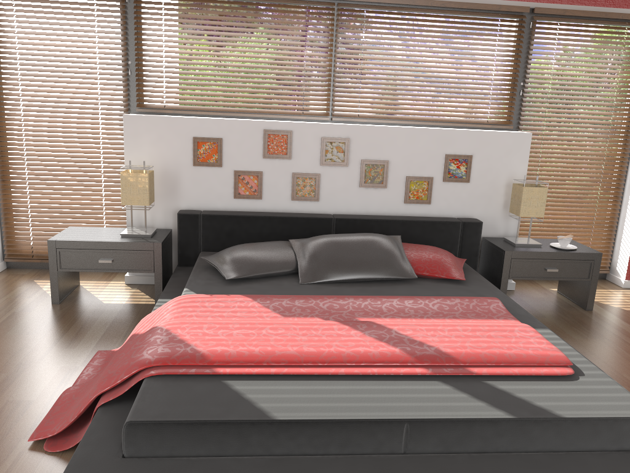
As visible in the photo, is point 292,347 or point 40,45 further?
point 40,45

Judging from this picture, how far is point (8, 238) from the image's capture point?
13.4 feet

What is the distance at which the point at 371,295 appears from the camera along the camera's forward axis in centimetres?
290

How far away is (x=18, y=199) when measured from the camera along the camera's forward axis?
4049 millimetres

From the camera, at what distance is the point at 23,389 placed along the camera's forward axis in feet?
8.13

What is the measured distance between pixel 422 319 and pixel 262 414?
109 cm

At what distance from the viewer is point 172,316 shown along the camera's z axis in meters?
2.55

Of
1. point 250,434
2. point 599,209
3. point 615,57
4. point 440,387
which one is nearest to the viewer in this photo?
point 250,434

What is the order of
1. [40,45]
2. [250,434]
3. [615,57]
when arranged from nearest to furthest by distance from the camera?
1. [250,434]
2. [40,45]
3. [615,57]

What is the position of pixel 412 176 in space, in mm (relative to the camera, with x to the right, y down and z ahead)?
(709, -436, 3965)

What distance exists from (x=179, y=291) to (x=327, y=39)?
6.88ft

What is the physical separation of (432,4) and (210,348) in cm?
305

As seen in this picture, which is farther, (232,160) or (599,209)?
(599,209)

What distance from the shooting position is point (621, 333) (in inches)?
137

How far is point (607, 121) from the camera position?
14.3ft

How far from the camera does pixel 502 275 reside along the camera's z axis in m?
3.74

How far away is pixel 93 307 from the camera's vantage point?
3481 mm

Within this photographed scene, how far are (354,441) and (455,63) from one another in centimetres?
314

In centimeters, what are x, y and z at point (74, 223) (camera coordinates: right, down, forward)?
(-181, -10, 410)

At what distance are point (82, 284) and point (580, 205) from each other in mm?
3908

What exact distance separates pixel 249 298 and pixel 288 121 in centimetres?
156

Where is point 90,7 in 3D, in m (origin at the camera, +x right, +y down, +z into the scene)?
(-1.58, -1.61, 3.83)

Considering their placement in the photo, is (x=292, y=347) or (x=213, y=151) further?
(x=213, y=151)
